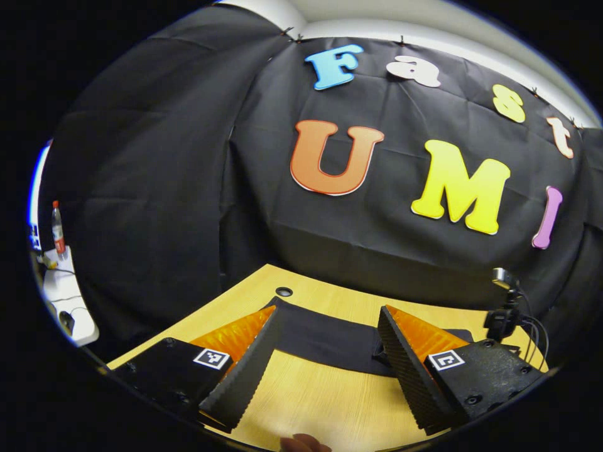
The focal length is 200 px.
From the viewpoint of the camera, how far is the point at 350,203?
607 millimetres

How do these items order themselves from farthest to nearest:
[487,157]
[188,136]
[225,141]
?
1. [225,141]
2. [188,136]
3. [487,157]

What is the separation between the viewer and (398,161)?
533 mm

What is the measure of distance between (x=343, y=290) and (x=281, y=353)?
35.6cm

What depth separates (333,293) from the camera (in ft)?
2.006

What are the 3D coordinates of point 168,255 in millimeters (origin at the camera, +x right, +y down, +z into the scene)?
(-543, 124, 671)

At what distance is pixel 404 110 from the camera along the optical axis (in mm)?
498

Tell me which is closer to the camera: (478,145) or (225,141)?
(478,145)

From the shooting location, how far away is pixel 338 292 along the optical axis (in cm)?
62.2

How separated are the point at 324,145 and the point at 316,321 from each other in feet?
1.947

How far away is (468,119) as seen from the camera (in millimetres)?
409

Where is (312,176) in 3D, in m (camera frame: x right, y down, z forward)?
(0.032, -0.185, 0.638)

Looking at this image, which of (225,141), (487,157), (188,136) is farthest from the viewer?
(225,141)

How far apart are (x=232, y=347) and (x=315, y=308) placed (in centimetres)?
47.5

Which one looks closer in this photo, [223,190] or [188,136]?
[188,136]

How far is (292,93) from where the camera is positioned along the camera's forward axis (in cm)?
63.2

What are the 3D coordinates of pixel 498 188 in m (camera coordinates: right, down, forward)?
(0.626, -0.152, 0.404)

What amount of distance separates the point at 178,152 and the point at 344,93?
63.9cm

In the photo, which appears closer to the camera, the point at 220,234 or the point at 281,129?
the point at 281,129

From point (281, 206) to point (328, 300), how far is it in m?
0.387

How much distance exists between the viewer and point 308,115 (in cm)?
62.6

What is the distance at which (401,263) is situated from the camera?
574 mm

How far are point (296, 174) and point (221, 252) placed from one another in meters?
0.493
